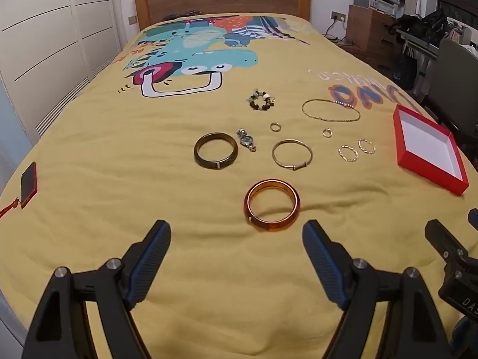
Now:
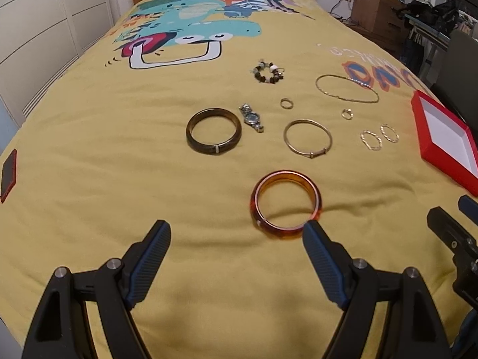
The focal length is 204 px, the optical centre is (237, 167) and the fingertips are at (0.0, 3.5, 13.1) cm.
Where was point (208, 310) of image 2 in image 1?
[210, 291]
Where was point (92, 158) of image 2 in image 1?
[113, 170]
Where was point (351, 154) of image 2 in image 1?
[328, 165]
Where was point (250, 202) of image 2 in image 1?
[244, 204]
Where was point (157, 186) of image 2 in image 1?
[172, 192]
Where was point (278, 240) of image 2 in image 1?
[265, 232]
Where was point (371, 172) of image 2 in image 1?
[346, 179]
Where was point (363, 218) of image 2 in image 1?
[337, 215]
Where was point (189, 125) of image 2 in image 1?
[196, 146]
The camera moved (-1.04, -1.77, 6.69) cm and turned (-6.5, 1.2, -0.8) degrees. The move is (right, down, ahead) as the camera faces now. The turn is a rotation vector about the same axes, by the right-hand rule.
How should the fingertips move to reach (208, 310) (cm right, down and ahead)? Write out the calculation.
In image 1: (210, 291)
Lens distortion: too large to triangulate
Estimated depth ≈ 14.8 cm
Right of the camera ≈ -2.6 cm
Down from the camera ≈ 12.7 cm
Offset = (right, down, depth) − fingertips = (-2.6, 12.7, 14.8) − (0.0, 3.5, 13.1) = (-2.6, 9.2, 1.7) cm
Between the fingers? no
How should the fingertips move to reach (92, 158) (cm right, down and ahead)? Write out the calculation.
In image 1: (113, 170)
Lens distortion: too large to triangulate
Estimated depth ≈ 25.0 cm
Right of the camera ≈ -21.8 cm
Down from the camera ≈ -1.3 cm
Offset = (right, down, depth) − fingertips = (-21.8, -1.3, 25.0) − (0.0, 3.5, 13.1) = (-21.8, -4.8, 11.9) cm
Between the fingers? no
